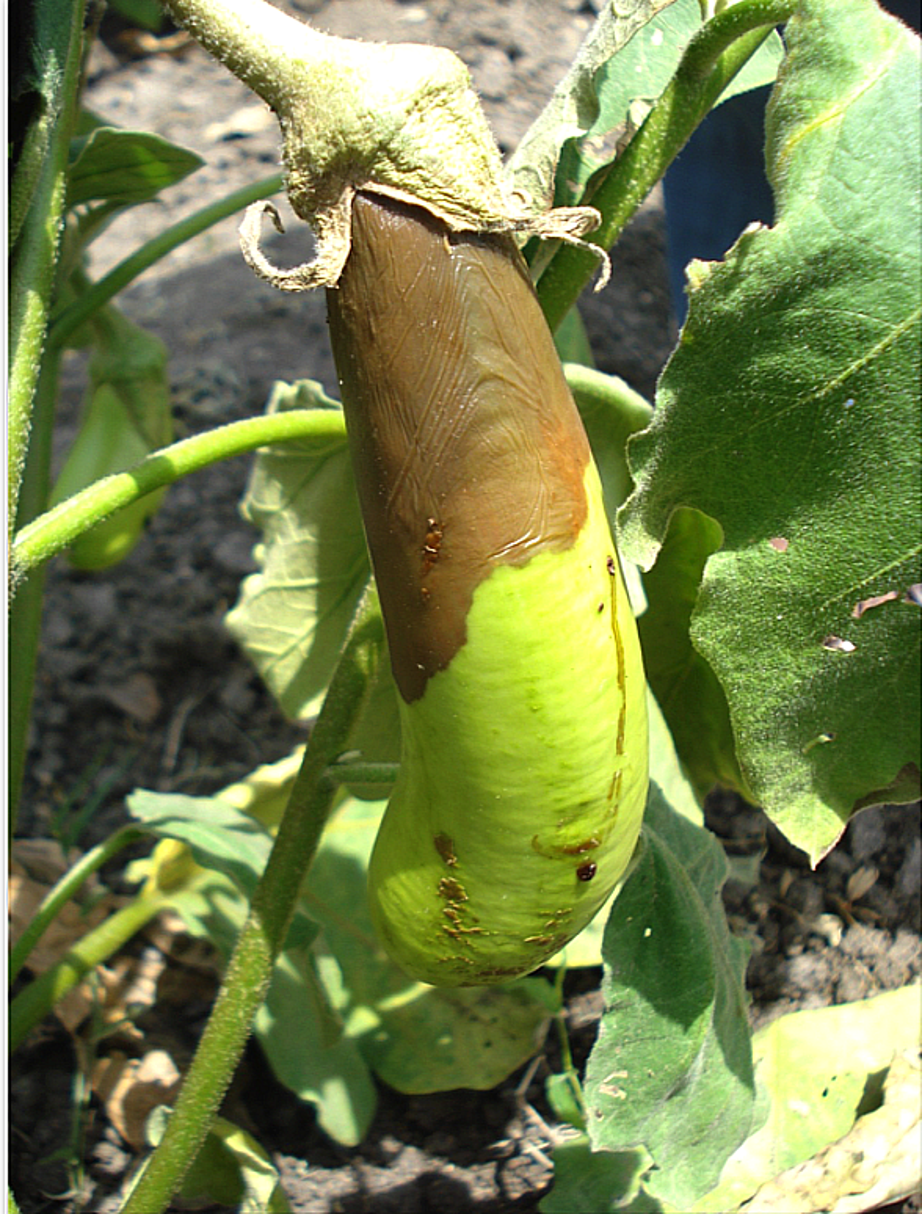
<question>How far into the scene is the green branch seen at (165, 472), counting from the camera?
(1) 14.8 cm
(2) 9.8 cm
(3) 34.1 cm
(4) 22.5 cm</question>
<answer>3</answer>
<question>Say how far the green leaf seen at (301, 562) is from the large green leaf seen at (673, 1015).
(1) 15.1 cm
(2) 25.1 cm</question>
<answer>1</answer>
